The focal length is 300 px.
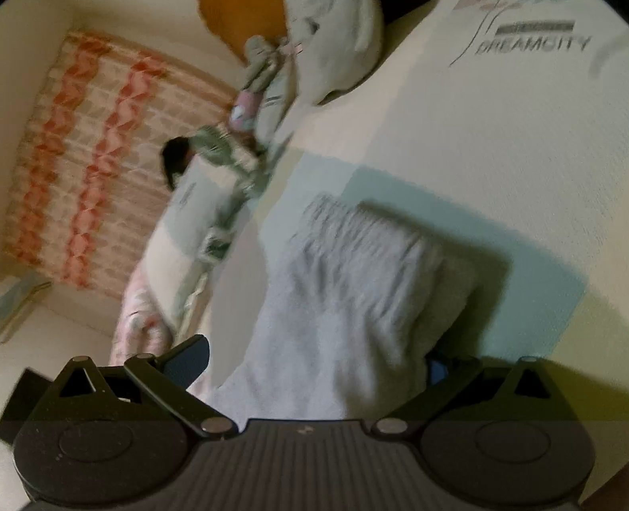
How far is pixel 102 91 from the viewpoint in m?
1.823

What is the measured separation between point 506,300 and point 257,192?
0.604 metres

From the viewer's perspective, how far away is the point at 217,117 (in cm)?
226.3

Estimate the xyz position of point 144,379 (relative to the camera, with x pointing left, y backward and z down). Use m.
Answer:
(0.049, -0.070, 0.035)

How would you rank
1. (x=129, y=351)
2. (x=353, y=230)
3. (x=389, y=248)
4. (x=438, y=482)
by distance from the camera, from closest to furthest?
(x=438, y=482)
(x=389, y=248)
(x=353, y=230)
(x=129, y=351)

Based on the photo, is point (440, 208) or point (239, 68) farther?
point (239, 68)

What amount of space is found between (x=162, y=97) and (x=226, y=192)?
206.0cm

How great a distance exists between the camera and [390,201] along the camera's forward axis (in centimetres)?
20.8

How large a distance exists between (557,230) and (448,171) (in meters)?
0.085

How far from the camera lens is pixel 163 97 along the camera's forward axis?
2046 mm

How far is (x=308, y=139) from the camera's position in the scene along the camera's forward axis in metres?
0.492

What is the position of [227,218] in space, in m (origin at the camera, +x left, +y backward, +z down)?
(0.241, -0.796, -0.103)

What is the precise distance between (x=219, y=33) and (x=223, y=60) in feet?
3.574

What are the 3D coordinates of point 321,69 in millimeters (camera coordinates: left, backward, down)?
(-11, -372, -272)

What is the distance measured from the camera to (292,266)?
7.26 inches

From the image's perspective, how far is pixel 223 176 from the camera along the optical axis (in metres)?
0.761

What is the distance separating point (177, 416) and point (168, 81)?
2.753 meters

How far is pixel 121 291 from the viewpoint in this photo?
2.593 m

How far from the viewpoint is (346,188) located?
0.931 feet

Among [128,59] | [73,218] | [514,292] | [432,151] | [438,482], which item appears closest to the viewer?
[438,482]

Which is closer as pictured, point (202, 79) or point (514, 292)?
point (514, 292)

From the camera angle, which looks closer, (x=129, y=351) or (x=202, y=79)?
(x=129, y=351)

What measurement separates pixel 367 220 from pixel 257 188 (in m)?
0.537
